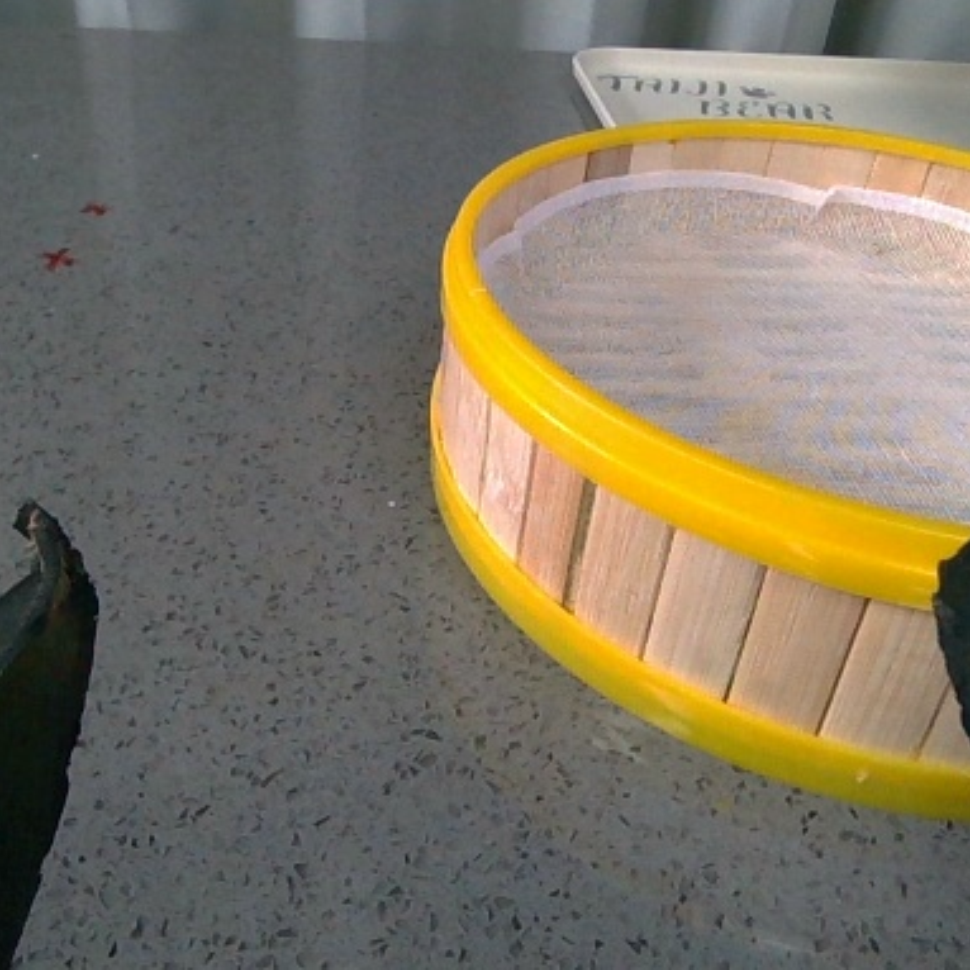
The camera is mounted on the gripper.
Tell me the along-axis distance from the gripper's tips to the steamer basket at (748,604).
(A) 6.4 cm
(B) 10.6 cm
(A) 6.4 cm

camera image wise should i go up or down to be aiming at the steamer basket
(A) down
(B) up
(A) down

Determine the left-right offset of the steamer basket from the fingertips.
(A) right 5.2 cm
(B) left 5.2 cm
(A) right 5.2 cm

